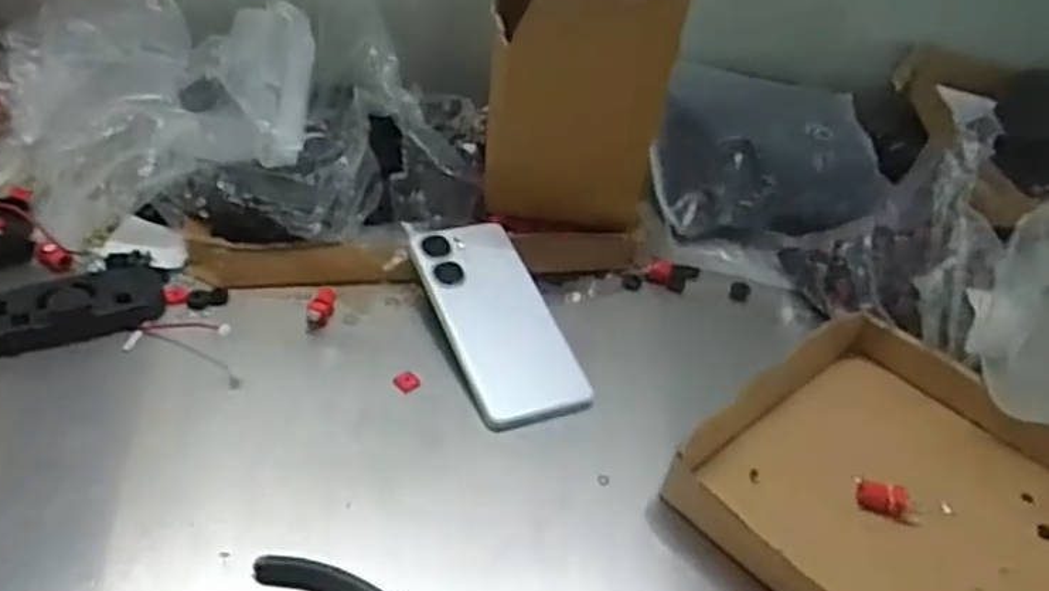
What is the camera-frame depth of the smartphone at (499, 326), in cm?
56.7
